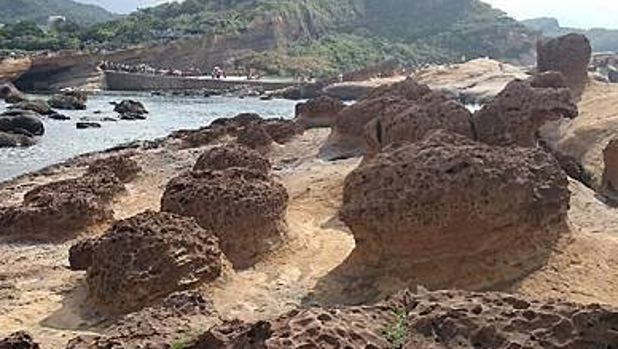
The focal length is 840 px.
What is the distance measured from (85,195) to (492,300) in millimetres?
9898

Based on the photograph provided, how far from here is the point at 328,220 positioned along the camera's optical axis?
13205 mm

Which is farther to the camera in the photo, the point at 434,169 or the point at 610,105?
the point at 610,105

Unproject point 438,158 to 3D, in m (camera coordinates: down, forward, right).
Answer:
(-0.18, 9.60, 1.46)

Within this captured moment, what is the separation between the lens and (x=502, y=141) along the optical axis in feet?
53.8

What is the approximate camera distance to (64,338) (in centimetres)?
792

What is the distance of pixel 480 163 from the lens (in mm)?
9429

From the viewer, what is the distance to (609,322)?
16.2 feet

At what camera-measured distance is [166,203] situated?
11.3 meters

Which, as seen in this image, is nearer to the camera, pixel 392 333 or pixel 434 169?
pixel 392 333

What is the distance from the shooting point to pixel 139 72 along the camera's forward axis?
71031 millimetres

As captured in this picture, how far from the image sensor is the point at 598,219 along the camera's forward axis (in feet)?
40.6

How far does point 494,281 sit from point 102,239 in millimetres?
4399

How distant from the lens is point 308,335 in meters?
4.69

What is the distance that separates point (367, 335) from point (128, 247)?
490 centimetres

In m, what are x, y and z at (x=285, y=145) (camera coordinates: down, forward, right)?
(-0.74, 21.87, -0.60)

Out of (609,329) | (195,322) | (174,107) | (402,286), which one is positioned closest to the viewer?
(609,329)

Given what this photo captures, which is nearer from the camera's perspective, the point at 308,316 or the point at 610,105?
the point at 308,316

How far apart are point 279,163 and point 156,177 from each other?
2919 mm

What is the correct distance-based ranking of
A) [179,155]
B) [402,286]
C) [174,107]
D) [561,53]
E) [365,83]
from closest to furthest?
[402,286]
[179,155]
[561,53]
[174,107]
[365,83]

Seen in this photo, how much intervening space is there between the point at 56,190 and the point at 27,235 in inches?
70.8

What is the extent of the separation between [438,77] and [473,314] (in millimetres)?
58361

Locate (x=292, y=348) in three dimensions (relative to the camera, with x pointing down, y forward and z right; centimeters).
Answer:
(94, 455, -9)
